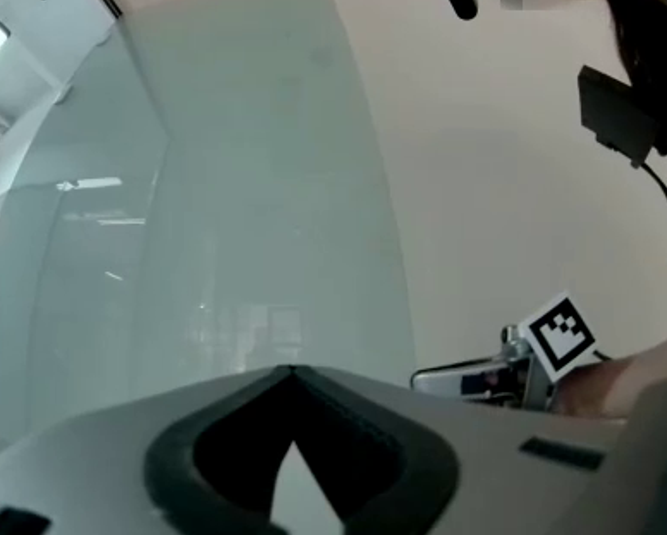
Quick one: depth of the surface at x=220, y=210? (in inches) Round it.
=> 15 in.
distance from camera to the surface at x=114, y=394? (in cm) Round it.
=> 30 cm.
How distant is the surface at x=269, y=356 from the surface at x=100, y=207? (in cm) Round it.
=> 42 cm.
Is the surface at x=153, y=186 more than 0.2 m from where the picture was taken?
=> Yes.
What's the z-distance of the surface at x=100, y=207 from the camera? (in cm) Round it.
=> 36 cm.
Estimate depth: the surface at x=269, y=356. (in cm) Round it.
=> 33 cm.
